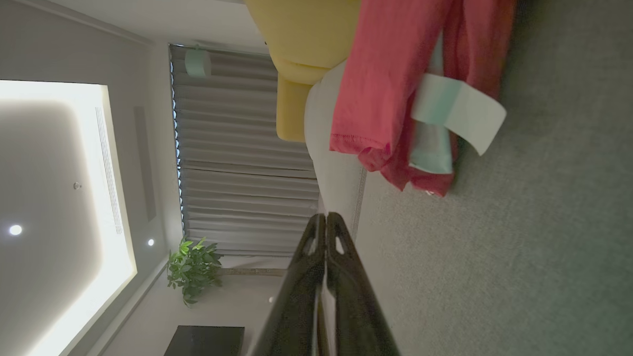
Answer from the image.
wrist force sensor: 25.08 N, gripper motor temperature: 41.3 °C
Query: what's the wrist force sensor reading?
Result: the wrist force sensor reads 25.08 N.
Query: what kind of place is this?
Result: a room indoors, like a living room
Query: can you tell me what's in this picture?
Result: it's a sideways view from a gripper over a grey fabric surface, with a folded red cloth item with a pale tag or strip, yellow cushions, grey curtains, a green plant and a lit ceiling in view.
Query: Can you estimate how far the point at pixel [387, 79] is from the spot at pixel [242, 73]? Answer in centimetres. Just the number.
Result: 367.7
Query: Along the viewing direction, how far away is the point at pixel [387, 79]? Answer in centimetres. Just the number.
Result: 15.9
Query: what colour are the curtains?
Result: the curtains are grey.
